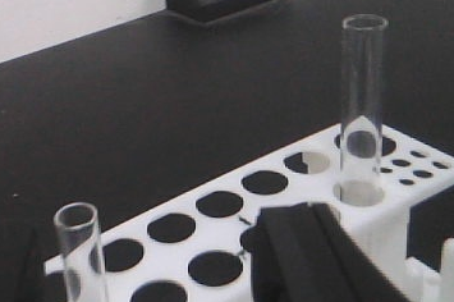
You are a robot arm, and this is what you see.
[request] Looking at this photo, what's the depth of the test tube @ (363, 30)?
[reply] approx. 10.4 inches
[request] Could you tell me how long the test tube @ (363, 30) is in the real world?
[reply] approx. 3.5 inches
